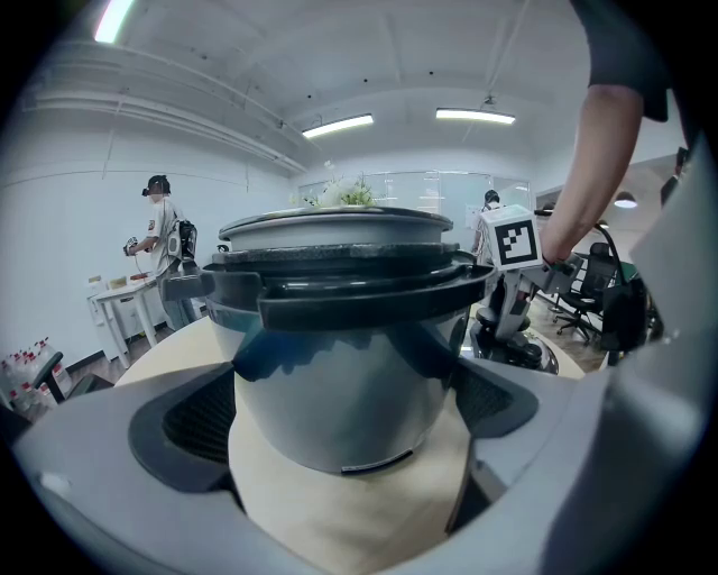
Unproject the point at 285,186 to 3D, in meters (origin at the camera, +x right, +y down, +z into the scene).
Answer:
(-1.699, -2.380, 3.581)

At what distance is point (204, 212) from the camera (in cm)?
197.1

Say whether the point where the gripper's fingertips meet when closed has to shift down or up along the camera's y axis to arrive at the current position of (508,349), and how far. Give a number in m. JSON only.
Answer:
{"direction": "down", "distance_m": 0.048}

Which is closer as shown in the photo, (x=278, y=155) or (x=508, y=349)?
(x=508, y=349)

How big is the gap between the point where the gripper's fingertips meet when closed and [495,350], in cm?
23.2

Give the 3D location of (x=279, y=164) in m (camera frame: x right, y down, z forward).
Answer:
(-1.628, -2.594, 2.995)

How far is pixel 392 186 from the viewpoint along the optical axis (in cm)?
321.1

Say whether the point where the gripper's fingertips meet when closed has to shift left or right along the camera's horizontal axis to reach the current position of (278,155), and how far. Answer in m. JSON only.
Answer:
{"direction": "left", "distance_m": 1.492}

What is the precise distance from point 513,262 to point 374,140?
13.702ft

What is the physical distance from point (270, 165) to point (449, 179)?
3.805m

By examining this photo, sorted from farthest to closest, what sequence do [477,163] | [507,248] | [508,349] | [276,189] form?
[276,189]
[477,163]
[508,349]
[507,248]

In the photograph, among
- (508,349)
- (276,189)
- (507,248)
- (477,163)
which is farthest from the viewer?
(276,189)

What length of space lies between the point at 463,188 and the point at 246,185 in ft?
13.941

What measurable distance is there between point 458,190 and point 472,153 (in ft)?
2.944

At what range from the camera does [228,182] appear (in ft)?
7.368

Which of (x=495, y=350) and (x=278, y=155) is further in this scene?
(x=278, y=155)

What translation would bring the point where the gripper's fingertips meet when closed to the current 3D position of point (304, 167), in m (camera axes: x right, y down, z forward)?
(-1.216, -2.825, 3.320)

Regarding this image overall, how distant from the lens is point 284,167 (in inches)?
135.38

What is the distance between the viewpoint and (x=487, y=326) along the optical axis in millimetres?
233

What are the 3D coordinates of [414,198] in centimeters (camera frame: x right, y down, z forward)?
(120.3, -179.2, 314.9)

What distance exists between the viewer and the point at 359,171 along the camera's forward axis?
329.4cm

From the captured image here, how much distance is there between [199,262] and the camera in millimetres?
1998

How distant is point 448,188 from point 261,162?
12.729 feet

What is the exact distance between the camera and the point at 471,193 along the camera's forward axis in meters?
2.762

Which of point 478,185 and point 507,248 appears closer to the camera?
point 507,248

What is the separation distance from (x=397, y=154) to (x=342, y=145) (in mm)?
1259

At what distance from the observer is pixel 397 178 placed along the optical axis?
10.237 feet
